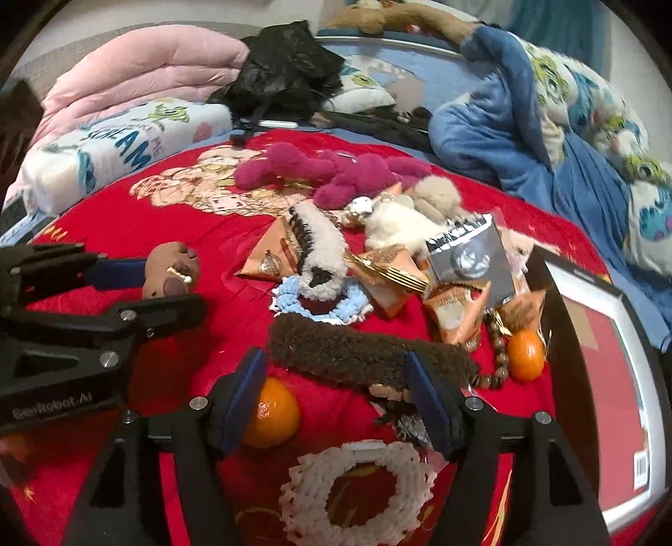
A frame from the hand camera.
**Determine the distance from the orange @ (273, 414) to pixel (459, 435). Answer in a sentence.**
The distance separating the orange @ (273, 414) and pixel (459, 435) is roughly 7.6 cm.

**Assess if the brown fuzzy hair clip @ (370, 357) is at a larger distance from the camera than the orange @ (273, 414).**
Yes

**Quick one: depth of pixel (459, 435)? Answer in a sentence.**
Along the camera's viewing axis, pixel (459, 435) is 6.1 cm out.

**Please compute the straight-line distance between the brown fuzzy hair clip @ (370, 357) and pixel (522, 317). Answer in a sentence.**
The 3D distance between the brown fuzzy hair clip @ (370, 357) and pixel (522, 317) comes to 14.2 cm.

